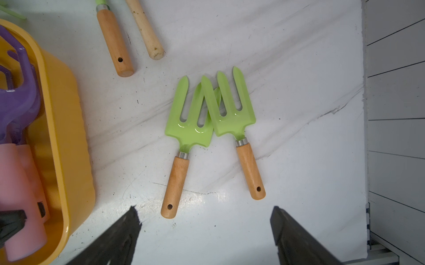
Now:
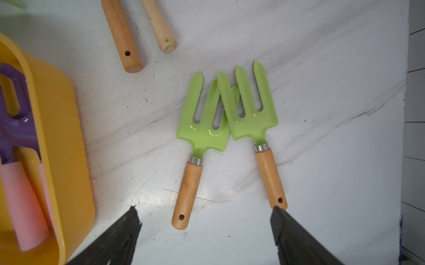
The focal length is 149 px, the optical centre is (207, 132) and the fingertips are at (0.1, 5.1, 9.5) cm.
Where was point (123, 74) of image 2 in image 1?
[116, 78]
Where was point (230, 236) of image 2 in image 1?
[216, 225]
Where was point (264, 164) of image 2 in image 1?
[243, 156]
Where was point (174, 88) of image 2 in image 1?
[162, 90]
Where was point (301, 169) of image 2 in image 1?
[278, 161]
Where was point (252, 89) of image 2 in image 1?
[233, 92]
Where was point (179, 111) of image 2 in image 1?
[167, 111]
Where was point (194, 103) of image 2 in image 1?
[180, 104]
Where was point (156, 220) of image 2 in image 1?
[146, 212]
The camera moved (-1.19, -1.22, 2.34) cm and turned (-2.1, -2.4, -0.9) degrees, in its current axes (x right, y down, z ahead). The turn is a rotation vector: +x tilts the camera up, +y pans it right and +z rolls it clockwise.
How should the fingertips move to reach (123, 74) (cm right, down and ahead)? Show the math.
Same point in image 1: (116, 78)
Lens distortion: small
With the camera's turn undone = (116, 78) rotated by (2.1, 2.4, 0.9) degrees = (124, 72)
Parallax in y = 72 - 74 = -2 px, too small to triangulate
Estimated depth: about 19.5 cm
Right of the camera: about -11.0 cm
Down from the camera: about -7.1 cm
From the fingertips = (right, down, depth) - fingertips = (-11.0, -7.1, 19.5) - (0.1, 5.1, 9.5) = (-11.1, -12.2, 10.0) cm
Between the fingers? no
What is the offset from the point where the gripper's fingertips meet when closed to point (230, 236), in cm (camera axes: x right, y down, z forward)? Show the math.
Same point in image 1: (216, 225)
Lens distortion: small
With the camera's turn undone = (216, 225) rotated by (2.1, 2.4, 0.9) degrees = (221, 218)
Parallax in y = 218 - 236 = -18 px
Pixels from centre = 218 - 132 = 86 px
Depth = (focal length * move down - pixels from centre * move ahead) / parallax = (149 * (-1.22) - 86 * 2.34) / (-18) = (-181.78 - 201.24) / (-18) = -383.02 / (-18) = 21.3 cm
Right of the camera: about 3.3 cm
Down from the camera: about 13.9 cm
From the fingertips = (right, down, depth) - fingertips = (3.3, 13.9, 21.3) - (0.1, 5.1, 9.5) = (3.2, 8.8, 11.8) cm
Between the fingers? no
